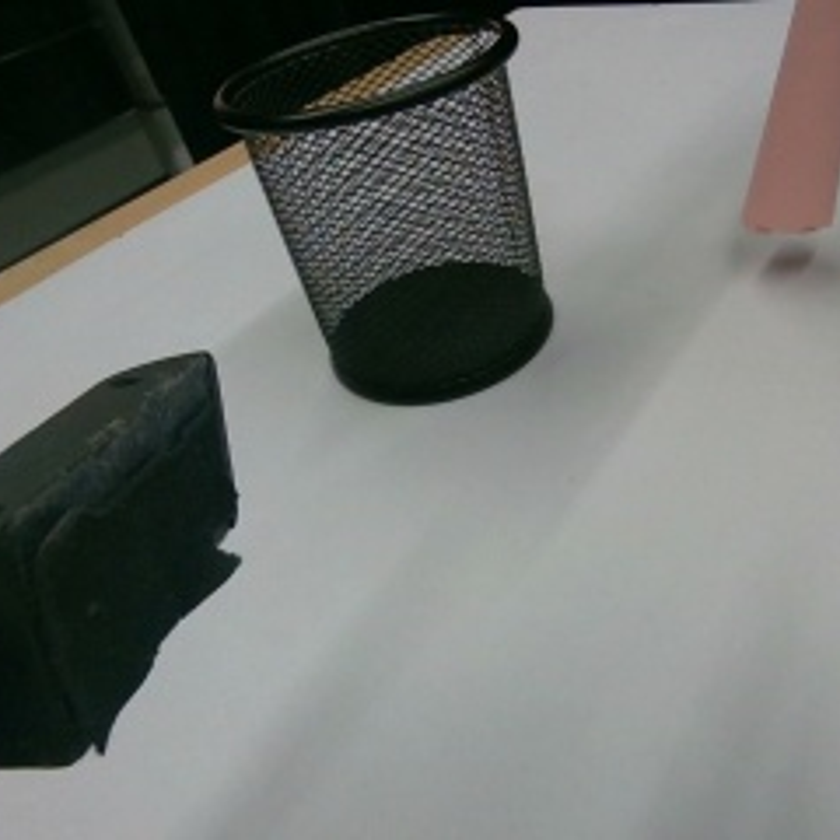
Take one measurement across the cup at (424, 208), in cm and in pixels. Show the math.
Physical span ≈ 7.4 cm
Opposite edges: (282, 227), (525, 195)
Span in pixels = √((525 − 282)² + (227 − 195)²) = 245 px
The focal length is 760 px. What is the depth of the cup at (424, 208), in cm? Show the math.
Depth = focal length × physical span / span in pixels = 760 × 7.4 / 245 = 23.0 cm
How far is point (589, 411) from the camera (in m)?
0.24
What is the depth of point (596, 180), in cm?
36.1
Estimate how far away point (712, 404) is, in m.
0.23
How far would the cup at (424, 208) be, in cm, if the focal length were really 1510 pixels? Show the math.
Depth = focal length × physical span / span in pixels = 1510 × 7.4 / 245 = 45.6 cm
